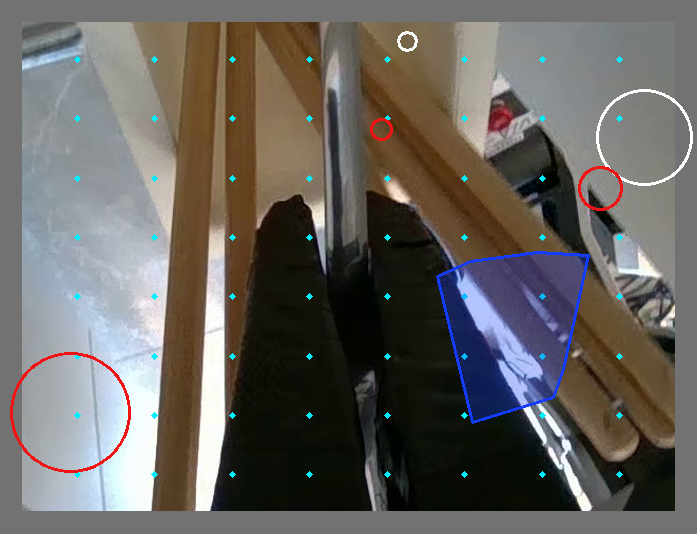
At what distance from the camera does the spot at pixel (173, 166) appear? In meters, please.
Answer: The camera is 0.144 metres from the spot at pixel (173, 166).
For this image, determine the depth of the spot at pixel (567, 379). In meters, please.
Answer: It's 0.134 metres away.
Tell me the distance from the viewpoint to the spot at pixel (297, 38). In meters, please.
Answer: The spot at pixel (297, 38) sits about 0.165 metres away.
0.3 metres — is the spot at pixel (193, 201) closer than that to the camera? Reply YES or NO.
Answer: YES
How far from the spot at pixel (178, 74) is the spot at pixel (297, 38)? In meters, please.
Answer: My estimate is 0.037 metres.
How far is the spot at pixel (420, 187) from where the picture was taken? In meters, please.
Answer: 0.152 metres.
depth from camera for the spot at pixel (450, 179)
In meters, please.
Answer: 0.147 metres.
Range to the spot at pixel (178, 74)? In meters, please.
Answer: 0.141 metres from the camera.
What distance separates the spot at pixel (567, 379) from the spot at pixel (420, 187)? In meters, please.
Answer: roughly 0.050 metres
